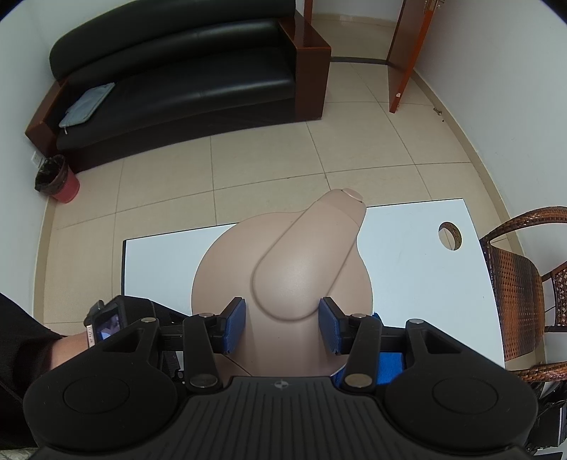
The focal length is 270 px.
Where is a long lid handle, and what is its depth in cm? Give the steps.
Location: (304, 262)
Opposite edges: (284, 233), (339, 272)
Size in the image = sqrt((339 - 284)^2 + (272 - 233)^2) = 67 px
Real size ≈ 5.0 cm
Depth = focal length * real size / size in the image = 270 * 5.0 / 67 = 20.1 cm
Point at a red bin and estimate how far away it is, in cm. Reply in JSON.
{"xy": [59, 179], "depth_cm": 120.9}
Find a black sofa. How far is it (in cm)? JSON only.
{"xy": [177, 70], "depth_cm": 128.8}
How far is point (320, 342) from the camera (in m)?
0.17
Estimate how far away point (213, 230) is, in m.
0.45
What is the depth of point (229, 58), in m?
1.32
